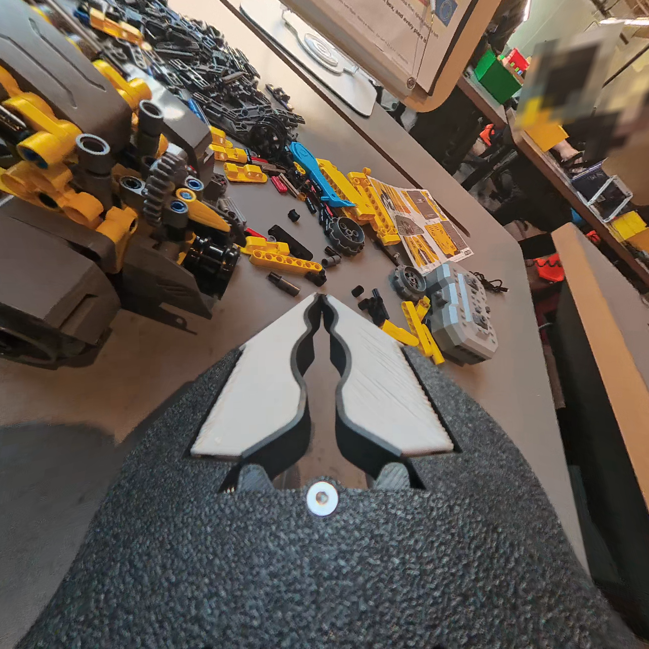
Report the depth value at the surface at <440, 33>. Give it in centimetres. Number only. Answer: 36.1
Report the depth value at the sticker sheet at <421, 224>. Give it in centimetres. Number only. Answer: 36.3
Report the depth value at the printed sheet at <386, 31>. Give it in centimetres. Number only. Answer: 34.0
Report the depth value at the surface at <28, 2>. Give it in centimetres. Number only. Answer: 8.3
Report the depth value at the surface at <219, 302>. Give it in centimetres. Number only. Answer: 16.7
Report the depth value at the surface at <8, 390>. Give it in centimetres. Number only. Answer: 10.6
